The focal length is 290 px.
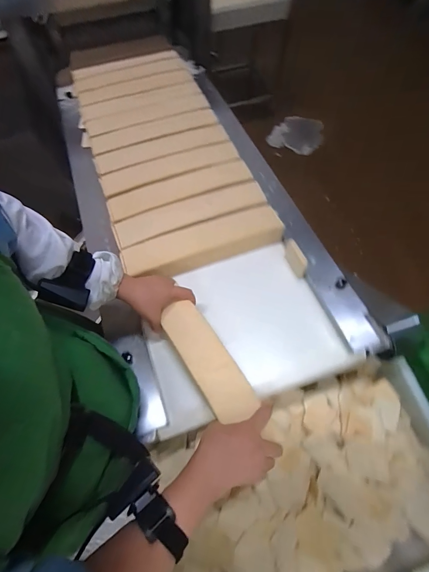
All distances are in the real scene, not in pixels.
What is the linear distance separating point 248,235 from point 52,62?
1.121m

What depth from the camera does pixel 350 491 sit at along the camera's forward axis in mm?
621

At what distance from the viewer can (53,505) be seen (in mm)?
331

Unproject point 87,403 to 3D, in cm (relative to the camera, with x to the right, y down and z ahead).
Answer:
(-16.9, 15.6, 39.0)

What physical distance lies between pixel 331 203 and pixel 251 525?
186.3cm

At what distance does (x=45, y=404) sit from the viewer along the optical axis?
0.243 metres

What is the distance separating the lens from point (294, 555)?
60.2cm

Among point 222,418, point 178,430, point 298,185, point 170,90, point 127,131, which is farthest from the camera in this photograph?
point 298,185

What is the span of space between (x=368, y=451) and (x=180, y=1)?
1.552 meters

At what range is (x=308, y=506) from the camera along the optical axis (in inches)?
24.81

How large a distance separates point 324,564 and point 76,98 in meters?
1.456

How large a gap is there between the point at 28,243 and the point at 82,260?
7.7 cm

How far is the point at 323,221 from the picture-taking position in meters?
2.055

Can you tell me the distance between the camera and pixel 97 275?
1.598ft

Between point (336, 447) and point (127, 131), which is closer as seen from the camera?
point (336, 447)

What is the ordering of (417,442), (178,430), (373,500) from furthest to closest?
1. (417,442)
2. (373,500)
3. (178,430)

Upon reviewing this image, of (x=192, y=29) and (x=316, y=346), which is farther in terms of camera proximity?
(x=192, y=29)

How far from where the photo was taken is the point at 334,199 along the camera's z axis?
2024 mm

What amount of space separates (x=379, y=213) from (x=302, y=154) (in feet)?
2.419

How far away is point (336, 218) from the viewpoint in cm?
200.7

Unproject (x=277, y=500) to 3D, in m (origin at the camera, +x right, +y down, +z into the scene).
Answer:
(0.135, 0.456, 0.624)

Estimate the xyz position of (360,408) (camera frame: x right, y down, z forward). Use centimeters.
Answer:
(32.9, 27.6, 66.2)

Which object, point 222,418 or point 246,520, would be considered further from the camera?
point 246,520
